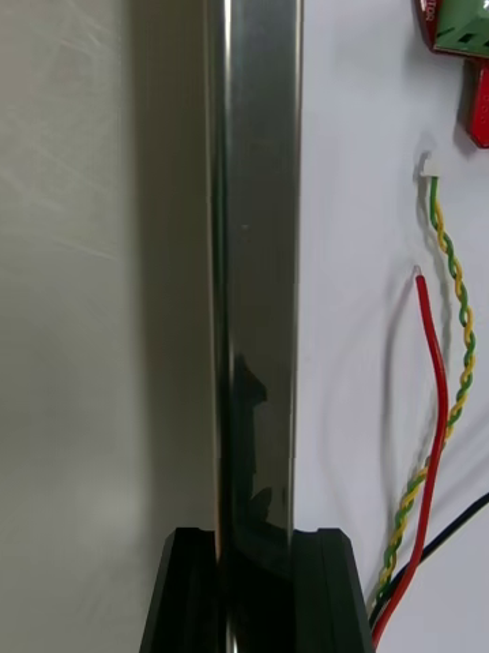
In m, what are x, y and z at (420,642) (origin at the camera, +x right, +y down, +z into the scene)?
(0.050, 0.089, 0.156)

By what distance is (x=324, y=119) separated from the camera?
99 millimetres

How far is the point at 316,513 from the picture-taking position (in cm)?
12.9

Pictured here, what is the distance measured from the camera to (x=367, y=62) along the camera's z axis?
0.10 meters

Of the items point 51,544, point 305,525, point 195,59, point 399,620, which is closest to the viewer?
point 195,59

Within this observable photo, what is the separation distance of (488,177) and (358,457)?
0.07m

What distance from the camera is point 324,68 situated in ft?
0.32

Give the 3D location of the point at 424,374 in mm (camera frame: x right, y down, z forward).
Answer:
(42, 11, 126)

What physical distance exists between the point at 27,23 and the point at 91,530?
0.301ft

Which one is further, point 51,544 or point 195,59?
point 51,544

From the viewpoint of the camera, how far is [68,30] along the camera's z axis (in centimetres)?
8.1

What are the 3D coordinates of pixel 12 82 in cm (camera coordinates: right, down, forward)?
(-3.6, -3.8, 8.1)

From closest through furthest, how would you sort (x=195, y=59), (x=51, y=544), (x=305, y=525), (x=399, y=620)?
(x=195, y=59) → (x=51, y=544) → (x=305, y=525) → (x=399, y=620)

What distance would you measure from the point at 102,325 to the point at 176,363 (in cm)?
1.6

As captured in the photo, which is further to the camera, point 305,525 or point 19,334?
point 305,525

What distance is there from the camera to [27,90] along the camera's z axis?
0.268ft

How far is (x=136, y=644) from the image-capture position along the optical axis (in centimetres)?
12.3

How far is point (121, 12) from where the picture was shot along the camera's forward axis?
3.23 inches

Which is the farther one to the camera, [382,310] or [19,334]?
[382,310]

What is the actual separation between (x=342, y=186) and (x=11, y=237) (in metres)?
0.06

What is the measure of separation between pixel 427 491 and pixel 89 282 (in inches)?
3.85

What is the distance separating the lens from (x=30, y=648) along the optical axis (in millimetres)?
115

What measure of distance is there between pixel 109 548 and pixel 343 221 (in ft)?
0.27
